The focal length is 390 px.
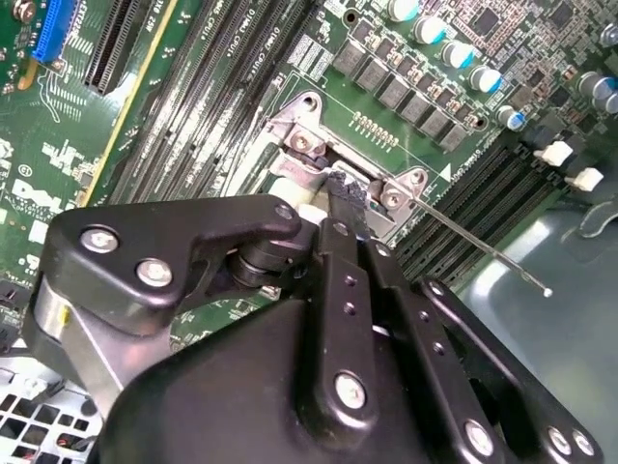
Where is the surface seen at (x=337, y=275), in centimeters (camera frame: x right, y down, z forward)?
(0.7, 1.1, 9.2)

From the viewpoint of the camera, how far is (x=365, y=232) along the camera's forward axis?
0.134m

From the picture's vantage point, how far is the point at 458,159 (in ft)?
0.526

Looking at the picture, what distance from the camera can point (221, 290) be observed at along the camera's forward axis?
0.341 ft

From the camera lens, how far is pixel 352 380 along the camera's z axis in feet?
0.211

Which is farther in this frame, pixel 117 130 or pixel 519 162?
pixel 519 162

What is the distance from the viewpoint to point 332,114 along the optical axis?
14.9 centimetres

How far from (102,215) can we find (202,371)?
0.123 ft

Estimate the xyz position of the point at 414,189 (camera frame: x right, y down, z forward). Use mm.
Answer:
(46, -17, 166)

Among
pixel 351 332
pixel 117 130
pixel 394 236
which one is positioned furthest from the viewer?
pixel 394 236

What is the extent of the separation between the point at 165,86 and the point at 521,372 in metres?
0.145

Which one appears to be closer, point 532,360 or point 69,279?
point 69,279

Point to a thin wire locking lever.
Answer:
[483,248]

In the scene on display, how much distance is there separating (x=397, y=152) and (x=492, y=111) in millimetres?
40

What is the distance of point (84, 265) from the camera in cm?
6.4

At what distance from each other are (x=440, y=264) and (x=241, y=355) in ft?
0.466

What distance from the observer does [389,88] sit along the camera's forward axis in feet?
0.453

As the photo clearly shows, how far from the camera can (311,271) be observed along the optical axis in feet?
0.336
